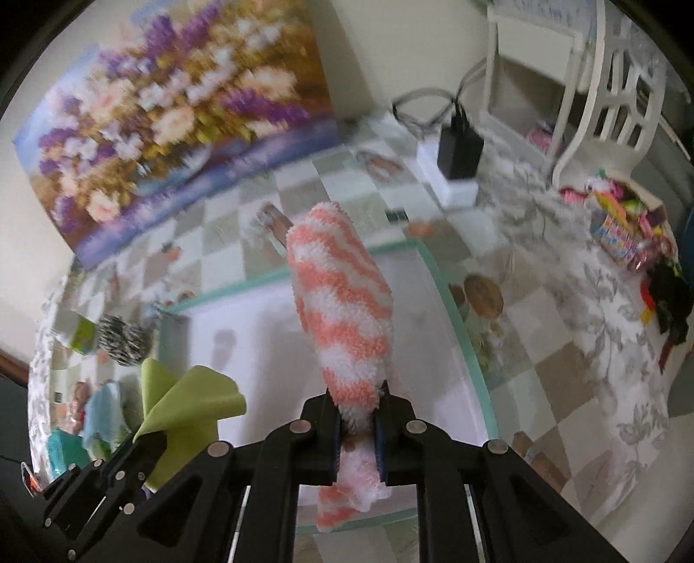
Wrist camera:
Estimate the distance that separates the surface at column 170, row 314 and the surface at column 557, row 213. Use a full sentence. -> The straight-line distance between the surface at column 170, row 314 and the surface at column 557, row 213 is 0.532 meters.
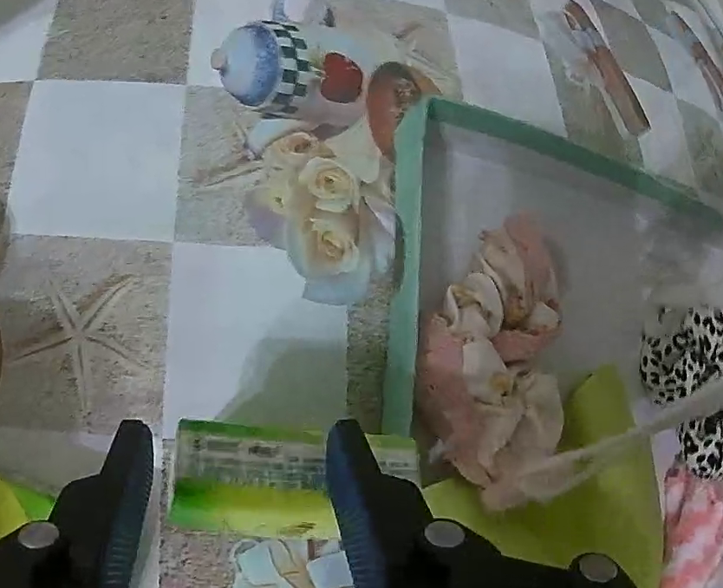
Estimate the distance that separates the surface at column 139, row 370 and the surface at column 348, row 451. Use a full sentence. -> The straight-line distance between the surface at column 139, row 370 and the surface at column 348, row 451 is 0.088 meters.
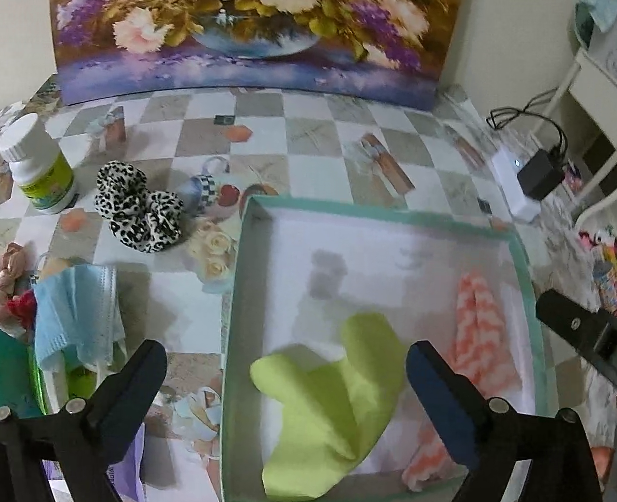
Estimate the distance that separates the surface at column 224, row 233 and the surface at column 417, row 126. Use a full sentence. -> The straight-line distance between the surface at column 224, row 233 and the surface at column 417, row 126 is 0.319 meters.
